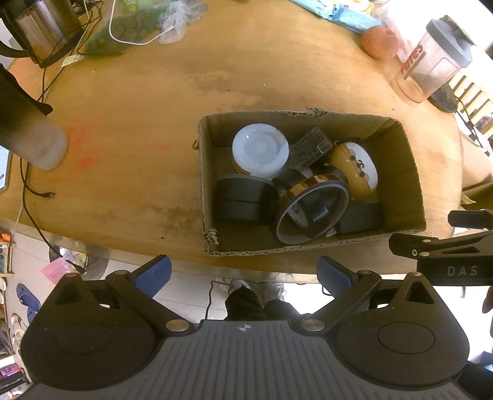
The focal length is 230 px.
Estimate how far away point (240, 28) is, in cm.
33.7
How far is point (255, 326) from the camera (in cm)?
6.0
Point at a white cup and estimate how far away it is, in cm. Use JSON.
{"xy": [260, 150], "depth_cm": 21.4}
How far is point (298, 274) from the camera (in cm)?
25.2
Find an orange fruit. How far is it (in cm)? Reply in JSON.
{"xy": [380, 42], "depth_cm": 29.4}
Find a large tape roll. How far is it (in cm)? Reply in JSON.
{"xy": [311, 212], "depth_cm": 20.3}
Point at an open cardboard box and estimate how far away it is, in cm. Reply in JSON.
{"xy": [403, 172], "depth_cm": 22.2}
